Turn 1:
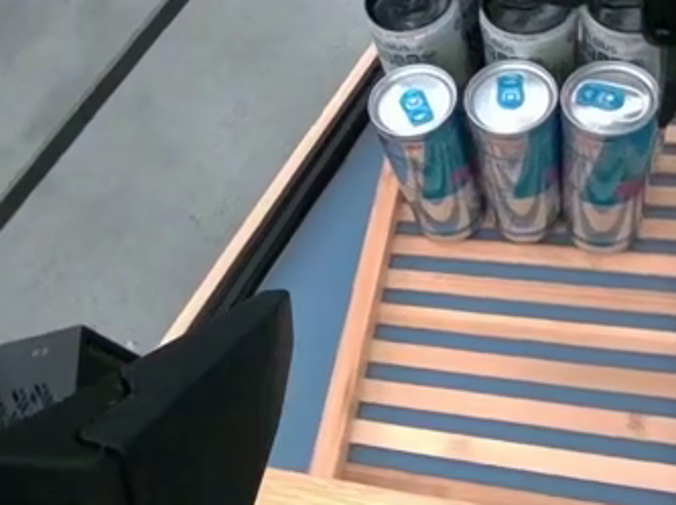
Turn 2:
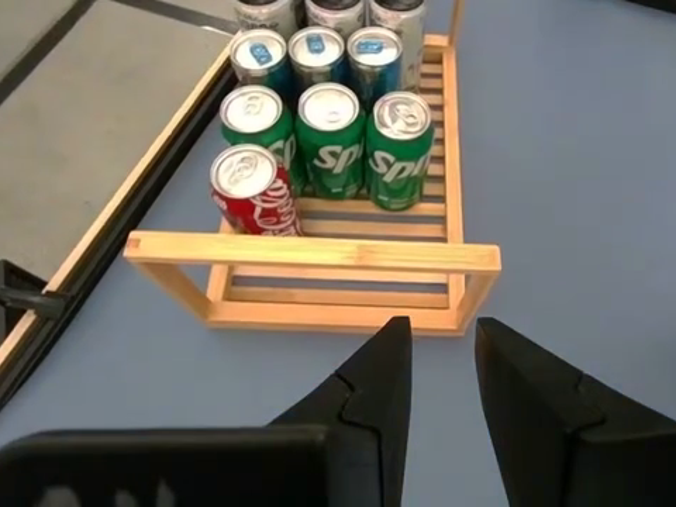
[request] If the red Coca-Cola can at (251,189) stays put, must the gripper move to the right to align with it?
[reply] no
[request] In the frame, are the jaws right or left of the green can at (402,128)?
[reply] right
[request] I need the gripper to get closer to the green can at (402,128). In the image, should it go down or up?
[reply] up
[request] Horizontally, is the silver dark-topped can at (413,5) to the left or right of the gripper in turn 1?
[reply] left
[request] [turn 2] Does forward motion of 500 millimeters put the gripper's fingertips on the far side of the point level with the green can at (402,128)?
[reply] yes
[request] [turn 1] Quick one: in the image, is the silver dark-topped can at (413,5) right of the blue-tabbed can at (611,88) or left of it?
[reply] left
